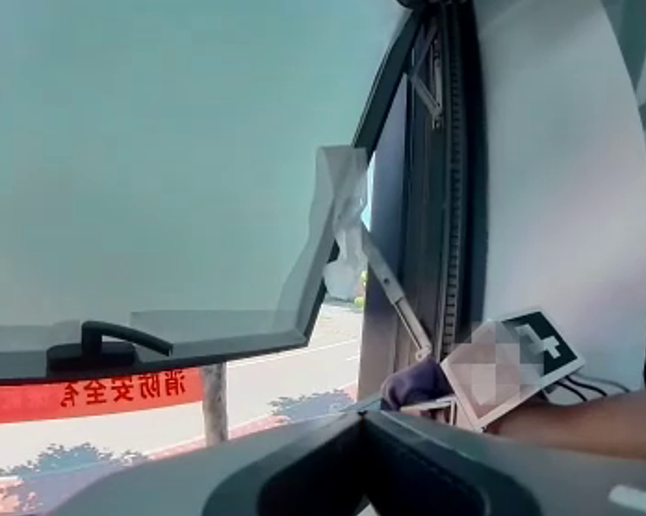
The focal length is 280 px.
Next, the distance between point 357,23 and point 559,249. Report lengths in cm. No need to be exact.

53 cm

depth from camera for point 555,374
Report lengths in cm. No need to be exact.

14 cm

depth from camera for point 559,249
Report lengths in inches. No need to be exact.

12 in

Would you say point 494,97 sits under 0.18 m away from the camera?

no

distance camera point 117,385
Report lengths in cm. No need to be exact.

270 cm

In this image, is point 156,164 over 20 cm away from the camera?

yes

